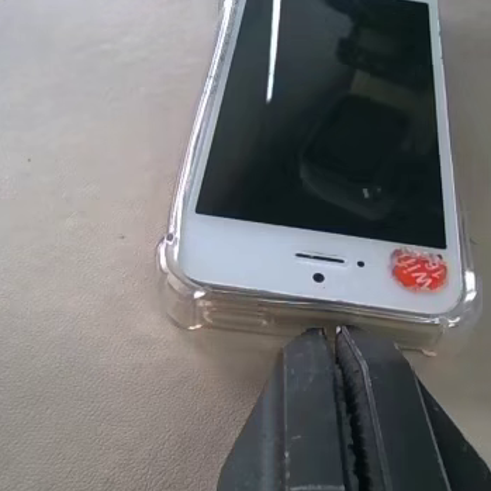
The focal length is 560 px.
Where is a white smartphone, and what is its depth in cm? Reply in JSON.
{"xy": [305, 214], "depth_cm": 10.7}
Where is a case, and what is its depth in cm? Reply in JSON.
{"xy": [197, 305], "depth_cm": 10.0}
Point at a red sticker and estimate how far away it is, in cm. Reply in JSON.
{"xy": [418, 270], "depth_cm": 10.5}
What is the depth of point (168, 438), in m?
0.09
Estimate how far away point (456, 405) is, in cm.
10.2
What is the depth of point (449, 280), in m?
0.11
